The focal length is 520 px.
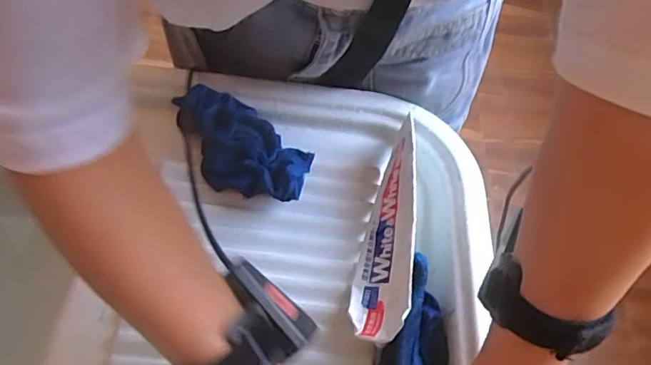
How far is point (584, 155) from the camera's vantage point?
0.723 ft

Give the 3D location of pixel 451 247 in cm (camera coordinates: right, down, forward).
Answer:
(10.3, 5.3, 42.2)

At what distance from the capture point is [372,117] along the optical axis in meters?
0.489

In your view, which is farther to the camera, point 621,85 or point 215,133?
point 215,133

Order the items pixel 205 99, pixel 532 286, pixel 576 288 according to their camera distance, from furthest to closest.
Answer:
pixel 205 99
pixel 532 286
pixel 576 288

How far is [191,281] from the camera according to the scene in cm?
26.9

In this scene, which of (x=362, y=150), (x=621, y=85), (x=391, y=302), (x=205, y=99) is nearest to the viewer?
(x=621, y=85)

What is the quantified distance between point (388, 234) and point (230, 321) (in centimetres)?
18.8

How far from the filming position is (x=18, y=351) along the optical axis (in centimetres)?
100.6

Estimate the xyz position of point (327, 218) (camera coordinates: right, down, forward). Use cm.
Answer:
(0.2, 3.2, 45.6)

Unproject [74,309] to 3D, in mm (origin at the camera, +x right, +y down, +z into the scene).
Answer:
(-198, 100, 406)

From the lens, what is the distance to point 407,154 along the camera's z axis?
0.437 meters

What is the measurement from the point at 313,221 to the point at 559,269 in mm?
247

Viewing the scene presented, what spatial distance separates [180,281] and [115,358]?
0.566 feet

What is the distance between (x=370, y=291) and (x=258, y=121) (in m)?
0.181

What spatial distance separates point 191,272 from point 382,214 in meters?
0.207

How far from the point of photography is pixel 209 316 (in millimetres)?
266

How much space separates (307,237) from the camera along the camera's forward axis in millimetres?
447

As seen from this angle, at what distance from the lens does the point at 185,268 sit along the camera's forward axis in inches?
10.65

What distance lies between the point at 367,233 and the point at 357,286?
5.1 centimetres

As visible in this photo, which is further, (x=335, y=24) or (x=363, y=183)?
(x=363, y=183)

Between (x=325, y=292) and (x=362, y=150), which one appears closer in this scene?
(x=325, y=292)

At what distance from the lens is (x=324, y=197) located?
18.28 inches
